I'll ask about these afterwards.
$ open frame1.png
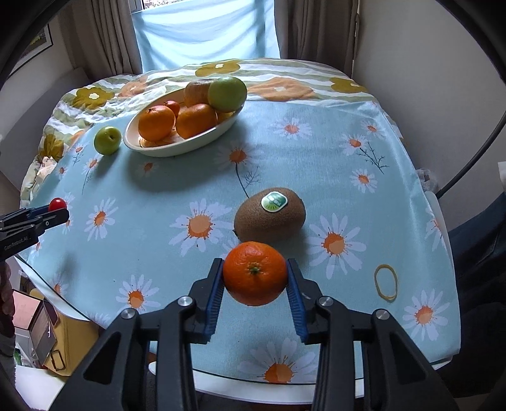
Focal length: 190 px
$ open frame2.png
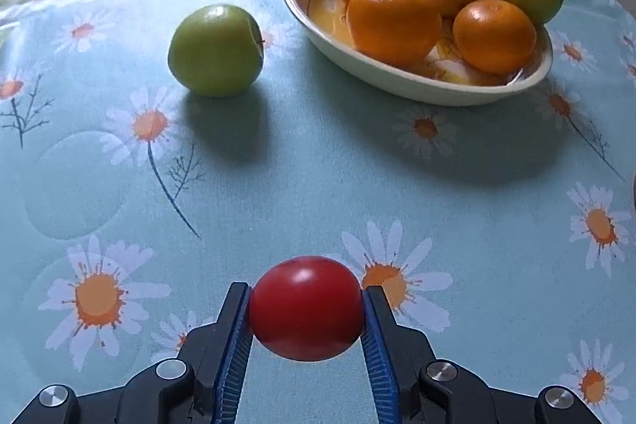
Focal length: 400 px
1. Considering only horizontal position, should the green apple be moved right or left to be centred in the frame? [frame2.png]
Right.
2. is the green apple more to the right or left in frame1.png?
Left.
